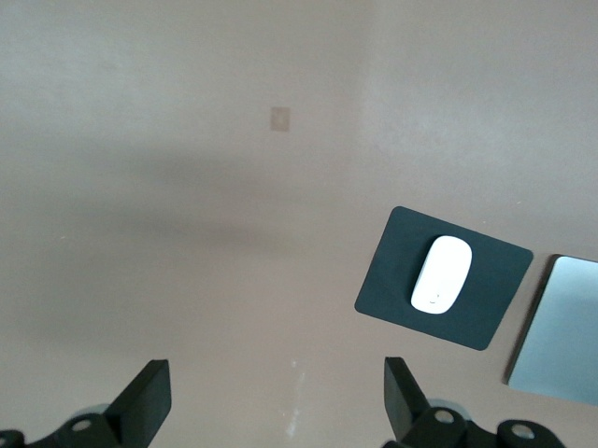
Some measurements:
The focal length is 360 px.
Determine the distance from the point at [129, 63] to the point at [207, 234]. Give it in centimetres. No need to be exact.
Around 24 cm.
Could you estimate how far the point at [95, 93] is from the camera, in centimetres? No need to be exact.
Somewhere near 46 cm.
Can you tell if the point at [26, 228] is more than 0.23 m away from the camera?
Yes
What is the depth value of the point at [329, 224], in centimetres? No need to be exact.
Looks like 49 cm.
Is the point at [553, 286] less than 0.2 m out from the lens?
No
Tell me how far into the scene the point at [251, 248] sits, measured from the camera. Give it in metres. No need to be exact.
The camera is 0.50 m from the point at [251, 248].
